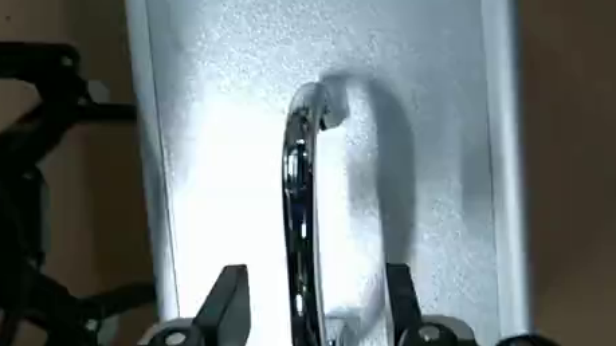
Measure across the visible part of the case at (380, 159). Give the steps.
True span ≈ 14.8 cm
Opposite edges: (146, 185), (520, 145)
Span in the image = √((520 − 146)² + (185 − 145)²) = 376 px
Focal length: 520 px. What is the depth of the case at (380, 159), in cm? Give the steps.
Depth = focal length × true span ÷ span in the image = 520 × 14.8 ÷ 376 = 20.5 cm
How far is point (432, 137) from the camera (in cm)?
19.7
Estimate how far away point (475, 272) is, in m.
0.199
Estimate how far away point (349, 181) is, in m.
0.202
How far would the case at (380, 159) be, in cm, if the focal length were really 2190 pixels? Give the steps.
Depth = focal length × true span ÷ span in the image = 2190 × 14.8 ÷ 376 = 86.2 cm
